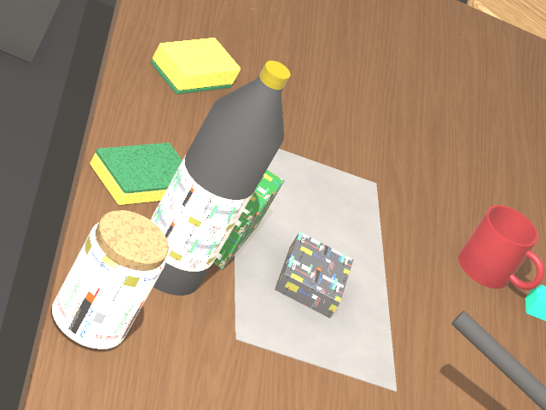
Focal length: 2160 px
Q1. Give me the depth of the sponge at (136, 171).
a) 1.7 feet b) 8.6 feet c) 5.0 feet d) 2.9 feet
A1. b

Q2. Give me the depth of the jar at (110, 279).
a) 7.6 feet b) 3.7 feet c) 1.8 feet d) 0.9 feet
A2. a

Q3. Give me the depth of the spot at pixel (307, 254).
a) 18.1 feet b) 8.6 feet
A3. b

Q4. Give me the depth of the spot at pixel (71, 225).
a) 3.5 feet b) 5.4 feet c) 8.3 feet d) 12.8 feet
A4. c

